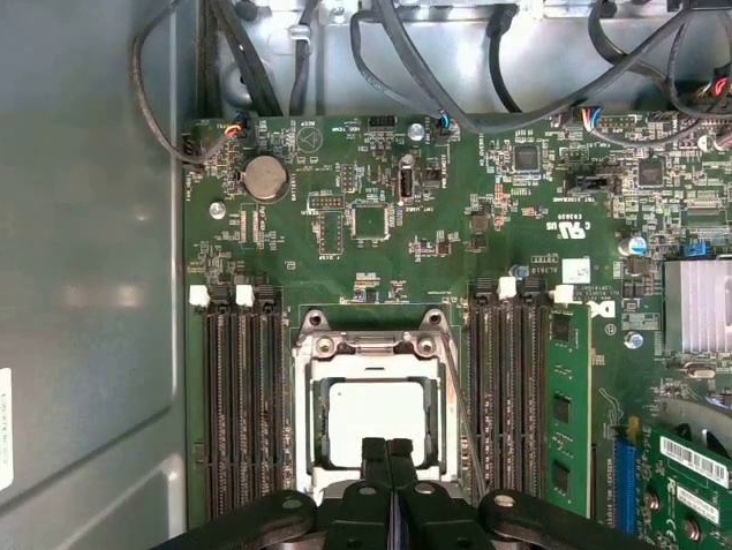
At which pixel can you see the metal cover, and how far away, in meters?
[368,341], 0.209 meters

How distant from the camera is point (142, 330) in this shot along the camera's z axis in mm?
182

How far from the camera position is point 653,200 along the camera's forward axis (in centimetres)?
21.4

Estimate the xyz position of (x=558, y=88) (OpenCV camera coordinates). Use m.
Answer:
(0.097, -0.094, 0.230)

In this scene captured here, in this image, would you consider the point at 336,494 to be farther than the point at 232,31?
No

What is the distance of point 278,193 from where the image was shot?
21.2cm

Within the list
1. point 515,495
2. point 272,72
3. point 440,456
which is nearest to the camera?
point 515,495

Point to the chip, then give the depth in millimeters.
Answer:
(377, 420), 205 millimeters

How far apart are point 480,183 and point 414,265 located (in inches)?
1.94

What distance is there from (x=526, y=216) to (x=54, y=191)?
18.6 centimetres

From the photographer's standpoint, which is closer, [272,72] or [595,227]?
[595,227]

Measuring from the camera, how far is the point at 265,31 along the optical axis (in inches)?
9.30

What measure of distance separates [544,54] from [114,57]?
19.6cm

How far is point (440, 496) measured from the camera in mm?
111

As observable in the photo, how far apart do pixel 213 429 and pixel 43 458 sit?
0.090 meters

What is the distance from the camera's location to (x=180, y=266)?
214mm

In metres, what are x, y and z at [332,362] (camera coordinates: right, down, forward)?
(-0.015, 0.040, 0.208)

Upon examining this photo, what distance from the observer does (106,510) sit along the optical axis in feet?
0.510

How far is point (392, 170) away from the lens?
0.710 feet

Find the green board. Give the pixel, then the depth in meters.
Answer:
[377,253], 0.216 meters
